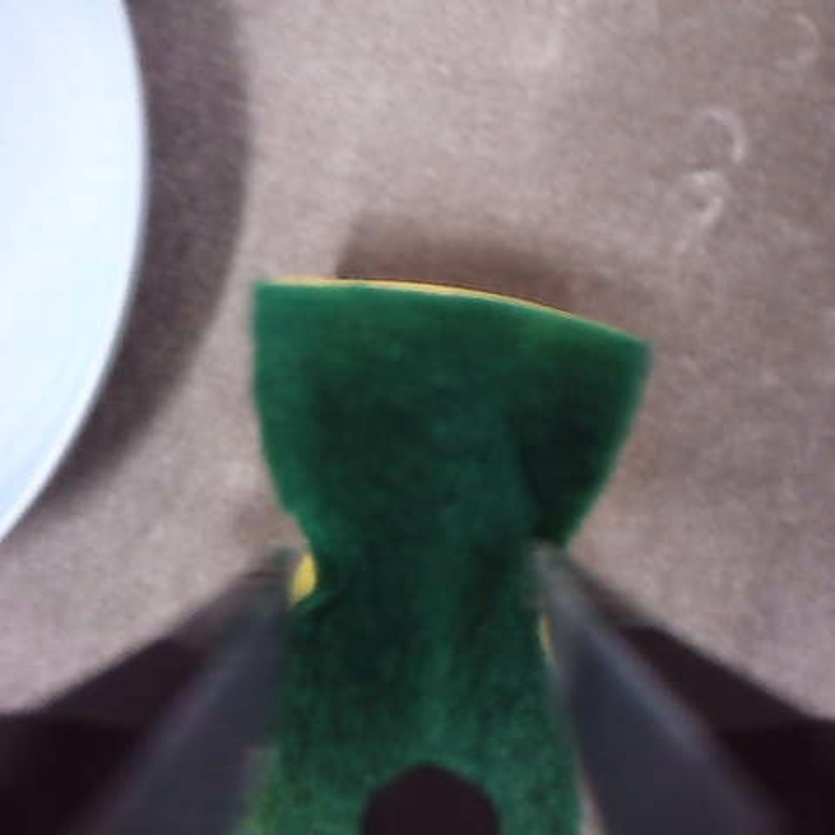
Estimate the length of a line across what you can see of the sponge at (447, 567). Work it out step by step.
Actual span ≈ 7.8 cm
Endpoints: (445, 768), (452, 288)
Span in the image = √((452 − 445)² + (768 − 288)²) = 480 px
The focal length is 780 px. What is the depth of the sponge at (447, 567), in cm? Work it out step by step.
Depth = focal length × actual span ÷ span in the image = 780 × 7.8 ÷ 480 = 12.7 cm
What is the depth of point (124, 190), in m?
0.147
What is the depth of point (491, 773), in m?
0.126
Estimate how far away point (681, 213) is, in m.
0.155
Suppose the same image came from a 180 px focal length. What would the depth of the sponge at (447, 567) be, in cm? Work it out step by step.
Depth = focal length × actual span ÷ span in the image = 180 × 7.8 ÷ 480 = 2.9 cm
